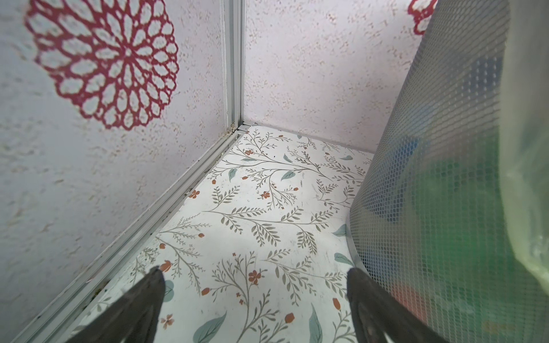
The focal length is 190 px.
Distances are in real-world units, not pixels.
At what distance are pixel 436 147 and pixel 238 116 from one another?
41.8 cm

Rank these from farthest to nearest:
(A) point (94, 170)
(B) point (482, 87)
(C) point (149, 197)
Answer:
(C) point (149, 197)
(A) point (94, 170)
(B) point (482, 87)

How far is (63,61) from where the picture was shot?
0.182 m

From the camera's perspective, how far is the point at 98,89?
0.702ft

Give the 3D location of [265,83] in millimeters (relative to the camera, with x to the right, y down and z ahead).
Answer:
(11, -191, 450)

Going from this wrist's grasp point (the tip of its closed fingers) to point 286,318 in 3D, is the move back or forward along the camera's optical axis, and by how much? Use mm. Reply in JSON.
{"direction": "forward", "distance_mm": 85}

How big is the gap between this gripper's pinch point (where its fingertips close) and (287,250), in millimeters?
145

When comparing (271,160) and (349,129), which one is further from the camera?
(349,129)

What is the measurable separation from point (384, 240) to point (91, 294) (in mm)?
295

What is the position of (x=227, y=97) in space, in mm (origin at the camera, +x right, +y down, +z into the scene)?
(-81, -160, 454)

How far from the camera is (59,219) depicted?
21.5cm

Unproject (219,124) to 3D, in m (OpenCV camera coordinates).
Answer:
(-0.099, -0.101, 0.454)

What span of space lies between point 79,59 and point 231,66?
0.918 feet

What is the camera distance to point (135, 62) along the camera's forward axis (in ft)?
0.800

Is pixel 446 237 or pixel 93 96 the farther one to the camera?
pixel 93 96

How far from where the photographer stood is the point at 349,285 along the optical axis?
9.4 centimetres

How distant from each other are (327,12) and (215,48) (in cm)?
21.4

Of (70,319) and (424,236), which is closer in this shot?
(424,236)

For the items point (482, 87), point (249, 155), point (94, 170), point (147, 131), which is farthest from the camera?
point (249, 155)

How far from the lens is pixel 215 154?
1.332ft

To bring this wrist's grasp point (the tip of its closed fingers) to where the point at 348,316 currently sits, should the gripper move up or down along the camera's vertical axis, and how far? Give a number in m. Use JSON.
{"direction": "down", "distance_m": 0.081}

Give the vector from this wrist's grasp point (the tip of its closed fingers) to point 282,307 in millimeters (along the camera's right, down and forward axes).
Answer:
(21, 75, 91)

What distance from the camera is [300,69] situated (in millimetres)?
407

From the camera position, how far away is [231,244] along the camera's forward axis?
0.235m

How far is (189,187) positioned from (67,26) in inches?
8.71

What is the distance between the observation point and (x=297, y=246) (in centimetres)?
23.6

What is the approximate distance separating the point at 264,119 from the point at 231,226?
0.316 m
